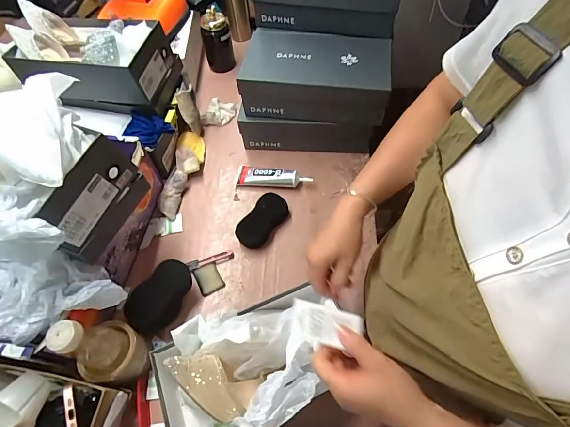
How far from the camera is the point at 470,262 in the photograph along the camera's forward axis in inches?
10.30

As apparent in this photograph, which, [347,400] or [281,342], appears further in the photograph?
[281,342]

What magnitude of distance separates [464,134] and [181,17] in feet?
3.08

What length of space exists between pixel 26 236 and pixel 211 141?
0.48 m

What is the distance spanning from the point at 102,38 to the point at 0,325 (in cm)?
53.4

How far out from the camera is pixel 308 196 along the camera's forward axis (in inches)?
29.61

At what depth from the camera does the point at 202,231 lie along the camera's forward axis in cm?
71.5

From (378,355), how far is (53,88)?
1.768 ft

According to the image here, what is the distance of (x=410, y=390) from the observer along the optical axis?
1.105ft

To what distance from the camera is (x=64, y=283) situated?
1.654ft

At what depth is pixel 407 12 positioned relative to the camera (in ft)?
3.14

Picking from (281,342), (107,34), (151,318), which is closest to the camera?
(281,342)

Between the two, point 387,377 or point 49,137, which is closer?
point 387,377

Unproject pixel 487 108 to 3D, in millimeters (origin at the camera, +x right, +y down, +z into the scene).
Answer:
(148, -77, 248)

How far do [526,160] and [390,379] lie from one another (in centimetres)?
23.8

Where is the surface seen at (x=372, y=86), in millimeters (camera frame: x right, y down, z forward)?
(164, -236, 631)

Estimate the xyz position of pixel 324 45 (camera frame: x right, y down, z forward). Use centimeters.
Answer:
(8.4, -35.4, 71.2)

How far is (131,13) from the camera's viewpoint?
2.773 ft

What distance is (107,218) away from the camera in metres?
0.54

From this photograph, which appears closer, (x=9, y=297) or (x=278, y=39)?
(x=9, y=297)

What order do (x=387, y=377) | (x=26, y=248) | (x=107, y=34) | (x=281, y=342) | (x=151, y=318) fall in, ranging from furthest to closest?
(x=107, y=34)
(x=151, y=318)
(x=281, y=342)
(x=26, y=248)
(x=387, y=377)

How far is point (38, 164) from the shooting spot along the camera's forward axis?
1.350ft

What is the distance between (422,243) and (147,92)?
622 millimetres
